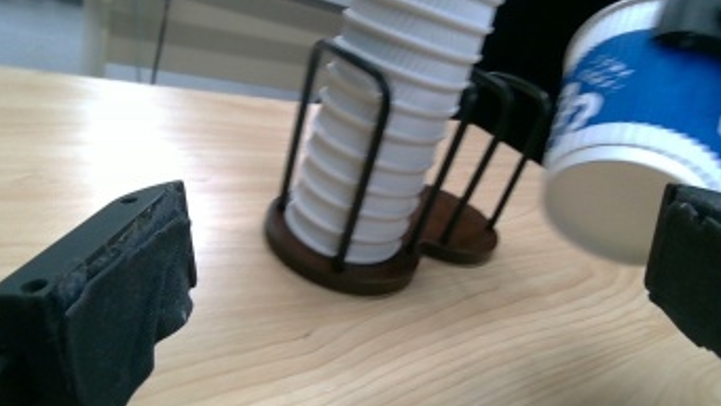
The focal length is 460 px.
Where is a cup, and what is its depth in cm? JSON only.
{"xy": [656, 121], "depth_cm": 15.1}
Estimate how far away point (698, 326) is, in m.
0.08
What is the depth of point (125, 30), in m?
1.36
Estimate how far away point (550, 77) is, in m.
1.41
